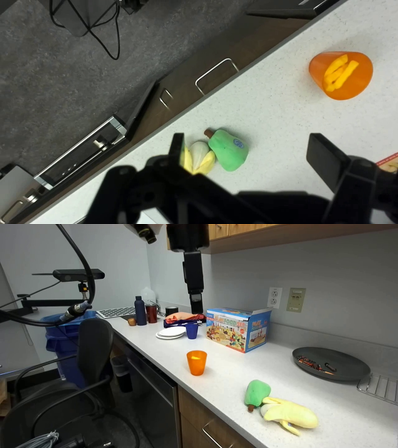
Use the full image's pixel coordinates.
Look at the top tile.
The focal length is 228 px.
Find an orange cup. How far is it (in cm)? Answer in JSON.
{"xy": [357, 82], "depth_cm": 37.1}
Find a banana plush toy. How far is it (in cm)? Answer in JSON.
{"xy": [199, 153], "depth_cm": 46.5}
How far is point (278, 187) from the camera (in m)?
0.552
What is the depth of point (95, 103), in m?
1.445
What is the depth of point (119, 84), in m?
1.390
